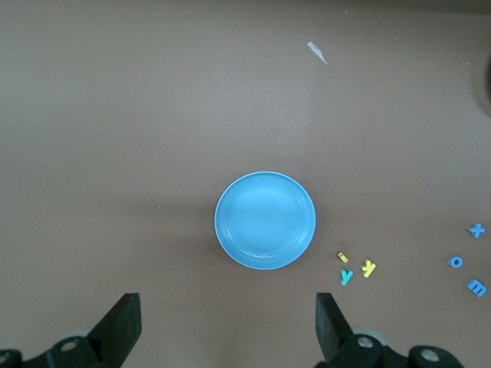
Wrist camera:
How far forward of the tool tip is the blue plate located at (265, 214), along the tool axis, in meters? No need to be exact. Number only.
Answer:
0.43
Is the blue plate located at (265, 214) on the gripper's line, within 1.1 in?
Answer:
No.
